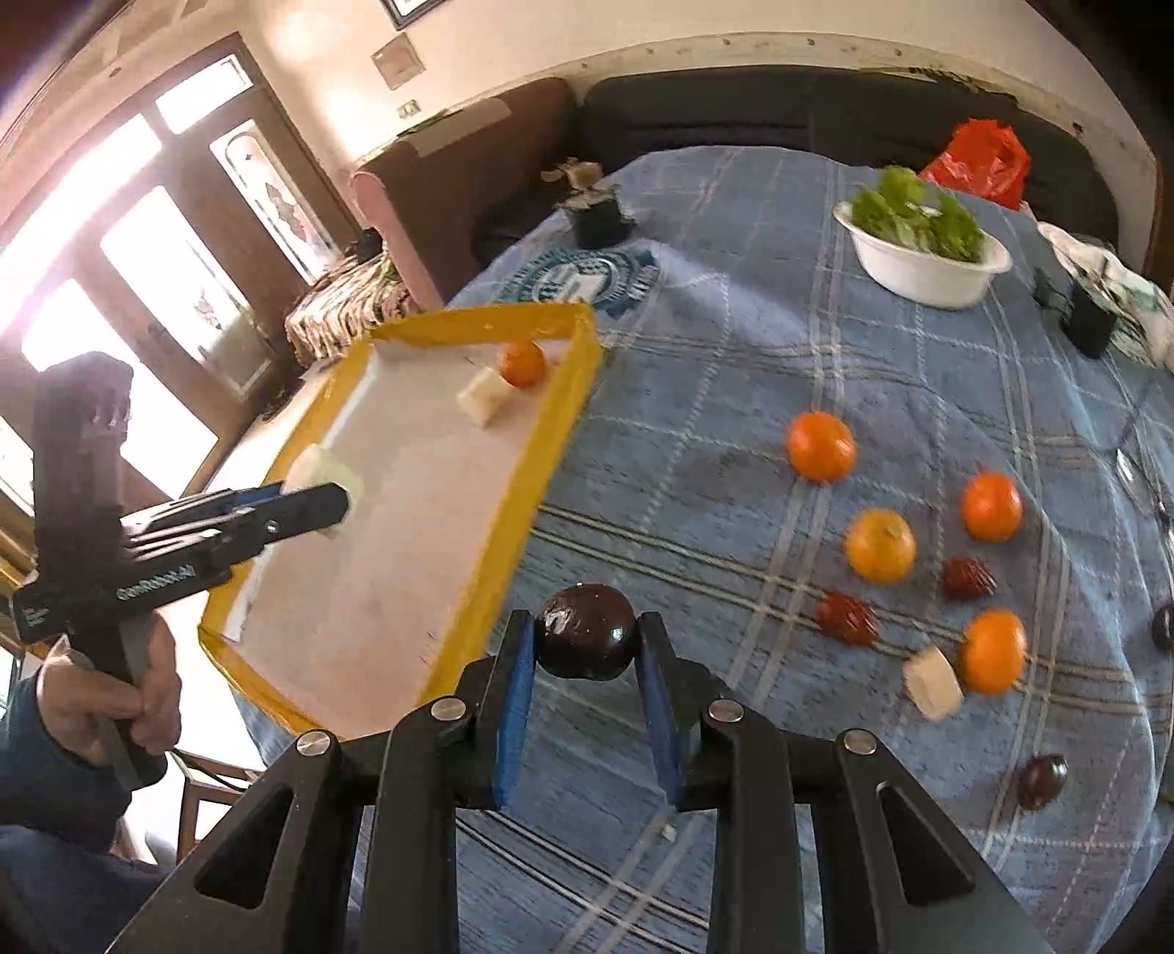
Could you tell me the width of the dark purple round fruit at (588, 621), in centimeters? About 2.5 cm, judging by the image.
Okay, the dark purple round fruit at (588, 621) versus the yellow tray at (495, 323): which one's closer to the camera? The dark purple round fruit, I think.
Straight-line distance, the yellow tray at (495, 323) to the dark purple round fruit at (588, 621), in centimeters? Close to 29.8 cm.
